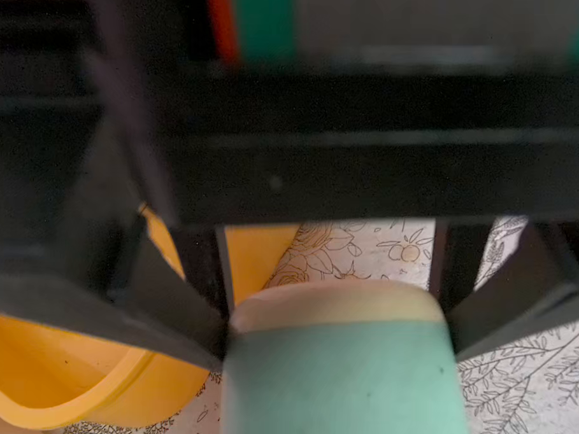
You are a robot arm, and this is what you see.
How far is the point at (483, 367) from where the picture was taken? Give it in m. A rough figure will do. Around 0.18 meters.
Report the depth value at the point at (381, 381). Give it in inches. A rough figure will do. The point at (381, 381) sits about 3 inches away.
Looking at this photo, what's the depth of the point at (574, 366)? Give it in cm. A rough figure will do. The point at (574, 366) sits about 16 centimeters away.
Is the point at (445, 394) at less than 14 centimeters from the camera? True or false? True
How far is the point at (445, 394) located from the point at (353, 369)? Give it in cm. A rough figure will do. Roughly 2 centimeters in a straight line.
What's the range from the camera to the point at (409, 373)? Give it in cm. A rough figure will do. It's 8 centimeters away.
